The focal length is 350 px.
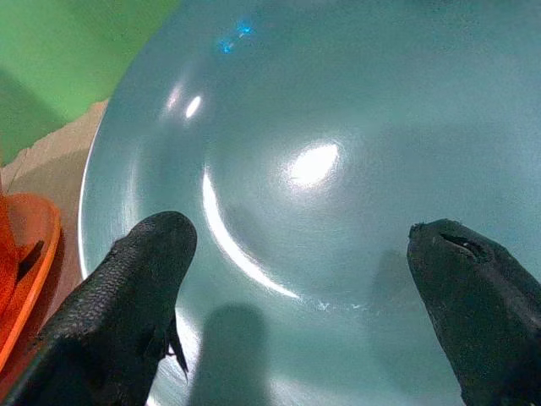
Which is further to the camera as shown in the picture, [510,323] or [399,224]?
[399,224]

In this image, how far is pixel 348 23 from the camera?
5.85 inches

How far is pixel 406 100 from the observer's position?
131mm

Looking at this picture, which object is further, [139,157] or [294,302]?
[139,157]

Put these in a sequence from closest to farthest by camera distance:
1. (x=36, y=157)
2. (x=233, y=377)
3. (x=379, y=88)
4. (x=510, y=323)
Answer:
(x=510, y=323)
(x=233, y=377)
(x=379, y=88)
(x=36, y=157)

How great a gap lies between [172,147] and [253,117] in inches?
1.61

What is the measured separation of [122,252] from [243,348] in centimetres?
5.7

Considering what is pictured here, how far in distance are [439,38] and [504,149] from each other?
2.06 inches

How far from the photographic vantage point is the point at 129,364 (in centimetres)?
6.5

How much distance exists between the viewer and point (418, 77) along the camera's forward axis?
0.434ft

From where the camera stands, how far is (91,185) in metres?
0.152

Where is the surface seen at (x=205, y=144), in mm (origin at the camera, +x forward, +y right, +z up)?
(164, -32, 27)

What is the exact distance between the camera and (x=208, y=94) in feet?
0.563

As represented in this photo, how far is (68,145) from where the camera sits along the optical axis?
0.318m

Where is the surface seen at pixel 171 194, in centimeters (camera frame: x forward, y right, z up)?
(15.3, -4.5, 0.3)

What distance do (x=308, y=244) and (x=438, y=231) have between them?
47 mm

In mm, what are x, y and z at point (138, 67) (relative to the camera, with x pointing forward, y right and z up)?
(164, -65, 65)

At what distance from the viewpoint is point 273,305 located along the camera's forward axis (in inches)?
4.64

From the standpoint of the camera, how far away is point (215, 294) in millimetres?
125

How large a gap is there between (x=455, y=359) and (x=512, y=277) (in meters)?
0.024

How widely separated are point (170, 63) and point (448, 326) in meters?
0.157

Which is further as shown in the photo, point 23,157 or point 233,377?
point 23,157

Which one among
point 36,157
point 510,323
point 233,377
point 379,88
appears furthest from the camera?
point 36,157
